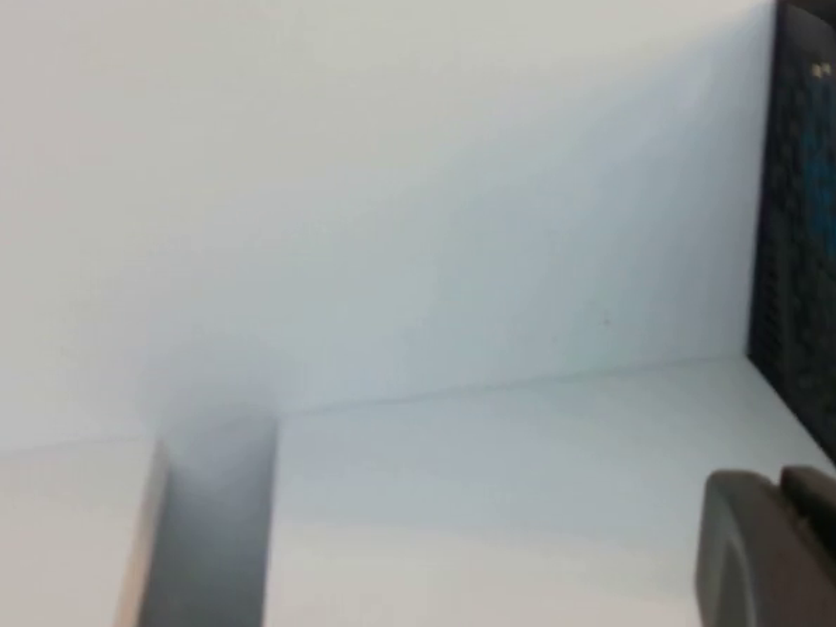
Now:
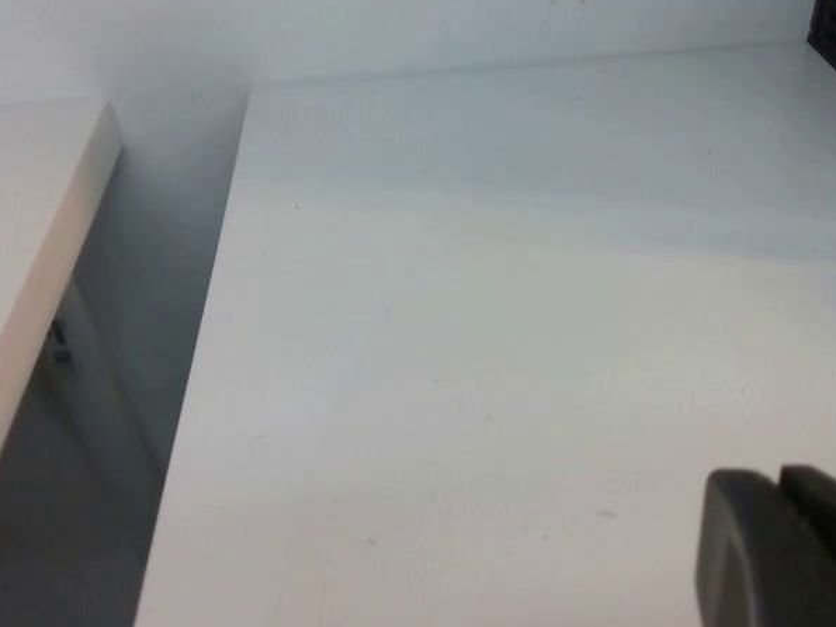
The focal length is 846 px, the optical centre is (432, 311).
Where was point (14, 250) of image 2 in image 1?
[92, 607]
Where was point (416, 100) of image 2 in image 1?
[422, 427]
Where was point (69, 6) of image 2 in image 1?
[132, 372]
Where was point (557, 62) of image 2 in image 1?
[537, 381]
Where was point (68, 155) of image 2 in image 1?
[130, 499]
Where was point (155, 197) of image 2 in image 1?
[197, 506]
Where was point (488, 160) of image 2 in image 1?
[486, 492]
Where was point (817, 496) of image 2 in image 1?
on the gripper
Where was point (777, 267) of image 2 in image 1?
hidden
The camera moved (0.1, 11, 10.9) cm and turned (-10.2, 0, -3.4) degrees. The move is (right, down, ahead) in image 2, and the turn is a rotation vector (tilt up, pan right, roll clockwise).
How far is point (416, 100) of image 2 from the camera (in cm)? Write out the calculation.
Match in image 1: (422, 427)
Lens distortion: small
Corrected for the turn = (422, 427) rotated by (10.2, 0, 3.4) degrees = (420, 275)
Disparity in y = 275 - 100 = 175 px
Pixels from centre = 275 - 311 = -36 px
Depth = (focal length · move down - pixels from centre · move ahead) / disparity = (846 · 11 - (-36) · 10.9) / 175 = (9306 - (-392.4)) / 175 = 9698.4 / 175 = 55.4 cm
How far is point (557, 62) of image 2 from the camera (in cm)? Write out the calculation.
Match in image 1: (537, 381)
Lens distortion: small
Corrected for the turn = (537, 381) rotated by (10.2, 0, 3.4) degrees = (537, 236)
Disparity in y = 236 - 62 = 174 px
Pixels from centre = 236 - 311 = -75 px
Depth = (focal length · move down - pixels from centre · move ahead) / disparity = (846 · 11 - (-75) · 10.9) / 174 = (9306 - (-817.5)) / 174 = 10123.5 / 174 = 58.2 cm
